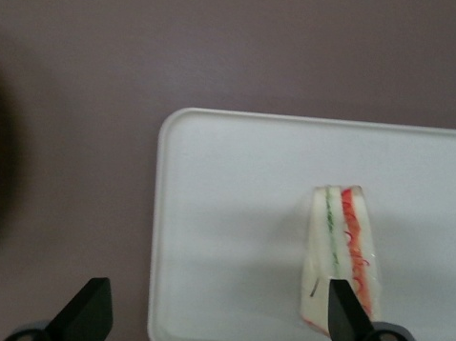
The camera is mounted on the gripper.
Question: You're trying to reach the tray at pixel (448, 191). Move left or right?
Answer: Right.

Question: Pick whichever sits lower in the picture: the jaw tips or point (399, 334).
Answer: Point (399, 334).

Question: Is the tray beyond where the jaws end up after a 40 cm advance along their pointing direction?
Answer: No.

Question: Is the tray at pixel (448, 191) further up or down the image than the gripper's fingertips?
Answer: Up.

